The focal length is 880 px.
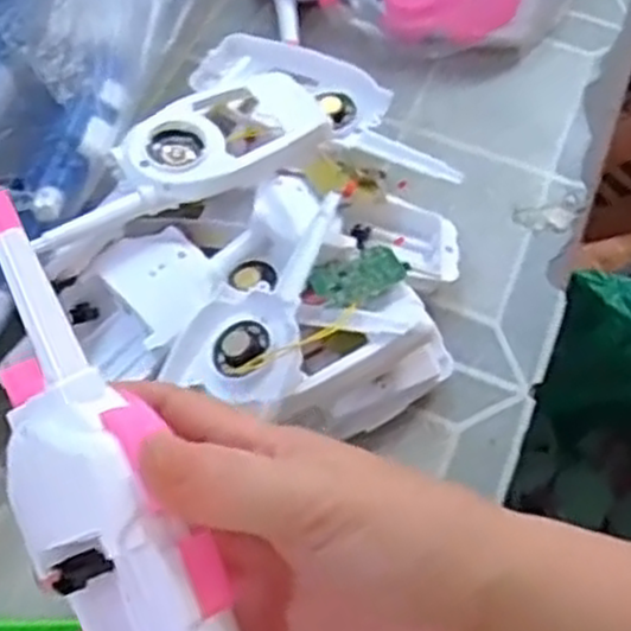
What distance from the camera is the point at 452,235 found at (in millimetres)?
469

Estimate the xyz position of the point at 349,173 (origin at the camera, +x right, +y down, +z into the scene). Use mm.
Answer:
(18, -74, 457)

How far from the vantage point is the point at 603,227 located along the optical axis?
3.628 feet

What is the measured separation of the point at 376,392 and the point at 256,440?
0.456ft

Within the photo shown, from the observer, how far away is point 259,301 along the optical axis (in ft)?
1.35

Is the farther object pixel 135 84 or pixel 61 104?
pixel 135 84

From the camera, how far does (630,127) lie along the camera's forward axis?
107.3cm

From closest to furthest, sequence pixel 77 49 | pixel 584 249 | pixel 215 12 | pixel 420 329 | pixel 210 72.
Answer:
pixel 420 329, pixel 77 49, pixel 210 72, pixel 215 12, pixel 584 249

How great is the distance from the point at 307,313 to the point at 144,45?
0.19 metres

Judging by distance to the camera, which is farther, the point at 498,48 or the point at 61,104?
the point at 498,48

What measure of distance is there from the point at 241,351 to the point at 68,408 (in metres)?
0.15

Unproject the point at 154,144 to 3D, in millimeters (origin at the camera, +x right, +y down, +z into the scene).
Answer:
(-79, -85, 432)

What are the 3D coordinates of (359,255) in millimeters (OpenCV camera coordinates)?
(22, -30, 431)

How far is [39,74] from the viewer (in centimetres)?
42.6

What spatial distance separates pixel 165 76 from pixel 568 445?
2.482 ft

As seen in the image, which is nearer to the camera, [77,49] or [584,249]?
[77,49]

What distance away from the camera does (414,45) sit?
1.758ft

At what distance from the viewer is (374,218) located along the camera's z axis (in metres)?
0.46

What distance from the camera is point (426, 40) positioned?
0.54 m

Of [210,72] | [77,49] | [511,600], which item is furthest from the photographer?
[210,72]

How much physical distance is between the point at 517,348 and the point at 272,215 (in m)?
0.14

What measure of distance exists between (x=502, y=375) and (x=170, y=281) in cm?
17.3

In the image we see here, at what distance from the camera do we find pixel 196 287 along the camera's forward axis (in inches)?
16.70
